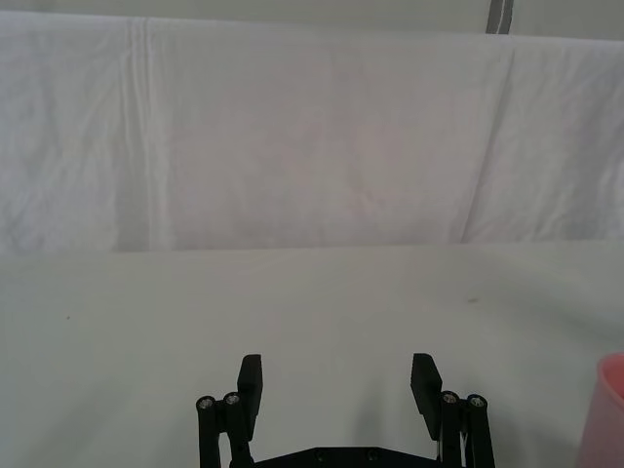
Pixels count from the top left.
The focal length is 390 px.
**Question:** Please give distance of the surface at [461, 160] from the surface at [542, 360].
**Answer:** 32.7 centimetres

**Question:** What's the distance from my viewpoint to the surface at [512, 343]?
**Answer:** 39.7 centimetres

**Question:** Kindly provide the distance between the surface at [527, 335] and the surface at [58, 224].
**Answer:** 63.9 centimetres

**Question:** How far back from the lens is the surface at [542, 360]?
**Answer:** 37.7 centimetres

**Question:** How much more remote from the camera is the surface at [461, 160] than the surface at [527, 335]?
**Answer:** 19.1 centimetres

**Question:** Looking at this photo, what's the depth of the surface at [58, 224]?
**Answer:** 56.9 centimetres

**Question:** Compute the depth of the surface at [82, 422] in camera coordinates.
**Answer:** 30.4 centimetres

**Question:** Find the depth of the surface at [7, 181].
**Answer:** 53.4 centimetres

